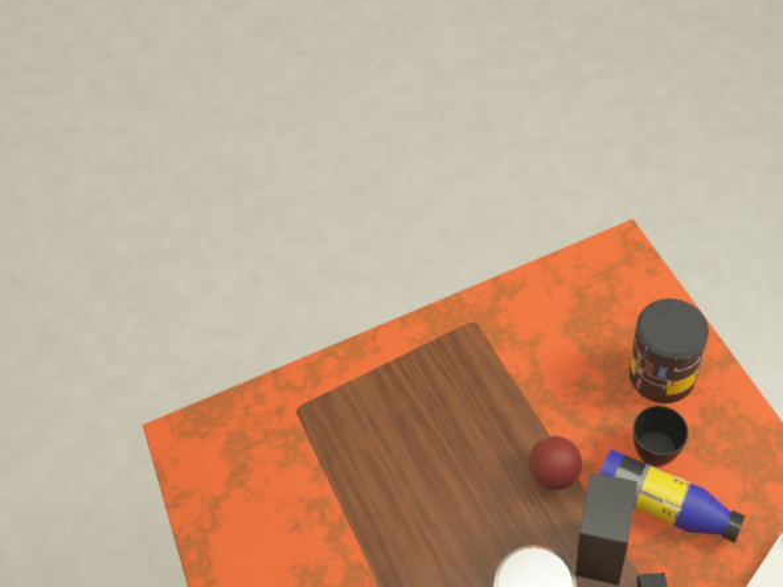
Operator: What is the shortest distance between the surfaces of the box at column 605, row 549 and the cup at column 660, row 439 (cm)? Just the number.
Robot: 6.8
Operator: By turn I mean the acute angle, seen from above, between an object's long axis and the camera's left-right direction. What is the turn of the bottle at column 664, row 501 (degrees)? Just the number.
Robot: 29
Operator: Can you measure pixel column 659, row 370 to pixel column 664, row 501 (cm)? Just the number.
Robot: 13.6
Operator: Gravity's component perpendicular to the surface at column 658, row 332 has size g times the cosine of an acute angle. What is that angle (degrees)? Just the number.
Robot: 0
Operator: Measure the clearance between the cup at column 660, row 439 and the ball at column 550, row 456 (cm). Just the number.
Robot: 5.8
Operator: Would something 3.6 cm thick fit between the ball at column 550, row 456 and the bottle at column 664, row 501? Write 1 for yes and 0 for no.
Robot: 0
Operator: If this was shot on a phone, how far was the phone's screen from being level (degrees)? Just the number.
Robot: 34
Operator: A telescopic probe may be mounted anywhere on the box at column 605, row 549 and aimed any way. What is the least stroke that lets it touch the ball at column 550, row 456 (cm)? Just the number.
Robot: 3.1
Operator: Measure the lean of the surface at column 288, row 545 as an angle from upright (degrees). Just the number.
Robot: 90
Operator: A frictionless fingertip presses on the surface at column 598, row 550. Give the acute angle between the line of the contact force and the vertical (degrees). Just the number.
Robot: 90
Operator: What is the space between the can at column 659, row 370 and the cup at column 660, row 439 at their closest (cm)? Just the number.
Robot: 2.6
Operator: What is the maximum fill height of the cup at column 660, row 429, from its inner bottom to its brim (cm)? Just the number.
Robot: 4.6
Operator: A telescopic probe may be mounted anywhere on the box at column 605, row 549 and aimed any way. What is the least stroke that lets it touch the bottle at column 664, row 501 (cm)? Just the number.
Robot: 1.6
